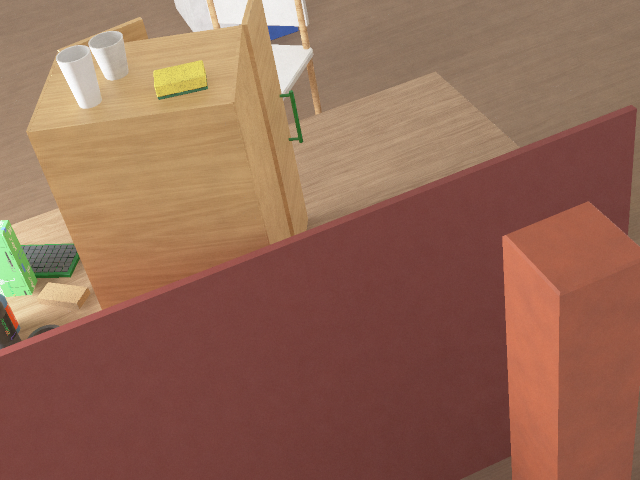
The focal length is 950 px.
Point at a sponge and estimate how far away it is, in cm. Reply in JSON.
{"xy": [180, 80], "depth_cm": 181.9}
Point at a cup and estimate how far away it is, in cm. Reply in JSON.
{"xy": [110, 54], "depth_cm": 188.0}
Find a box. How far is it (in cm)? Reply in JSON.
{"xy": [63, 295], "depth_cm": 250.3}
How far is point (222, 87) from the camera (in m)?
1.837
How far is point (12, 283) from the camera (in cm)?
253.6
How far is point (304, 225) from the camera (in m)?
2.557
